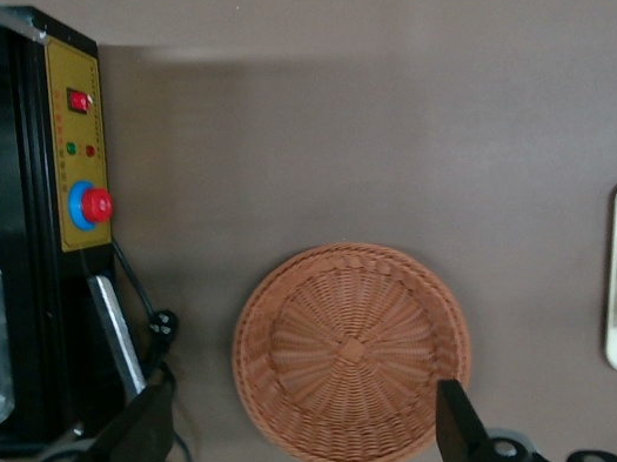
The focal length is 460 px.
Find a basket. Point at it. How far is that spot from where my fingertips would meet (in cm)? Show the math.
Where the fingertips would meet: at (337, 374), depth ≈ 16.3 cm
Basket: at (348, 334), depth ≈ 60.2 cm
Ahead = object depth − fingertip depth = 60.2 − 16.3 = 43.9 cm
Right of the fingertips ≈ -1.8 cm
Down from the fingertips ≈ 8.8 cm
Total distance = √(ahead² + right² + down²) = √(43.9² + (-1.8)² + 8.8²) = 44.8 cm
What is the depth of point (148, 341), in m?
0.611
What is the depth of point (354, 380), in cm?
60.8
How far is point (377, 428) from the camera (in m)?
0.606
